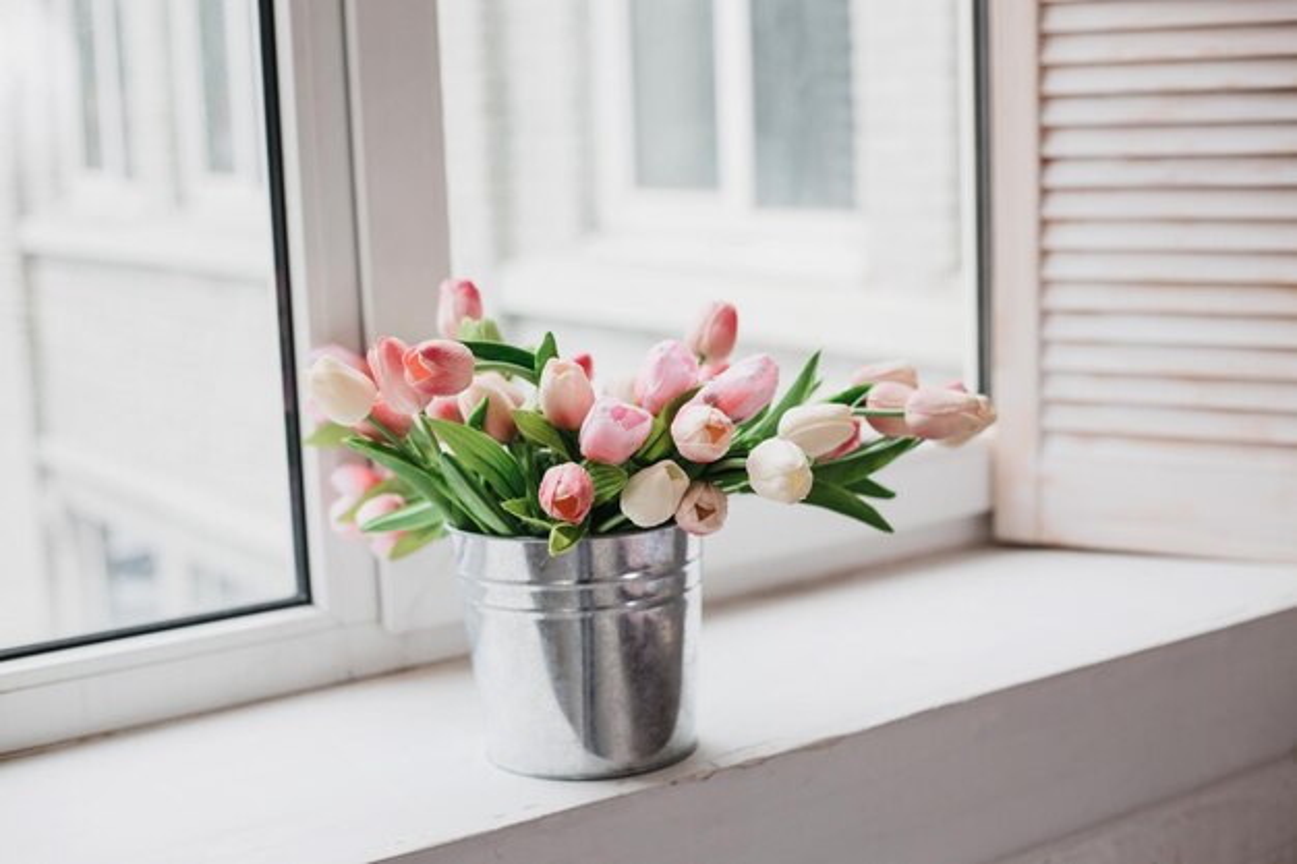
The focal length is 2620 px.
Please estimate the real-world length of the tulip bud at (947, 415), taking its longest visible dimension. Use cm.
5.3 centimetres.
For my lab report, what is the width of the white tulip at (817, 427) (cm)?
3.0 centimetres.
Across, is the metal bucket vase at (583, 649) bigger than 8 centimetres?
Yes.
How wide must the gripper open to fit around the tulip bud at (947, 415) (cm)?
3.1 centimetres.
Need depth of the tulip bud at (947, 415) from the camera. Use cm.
158.4 centimetres.
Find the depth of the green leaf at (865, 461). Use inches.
63.9 inches.
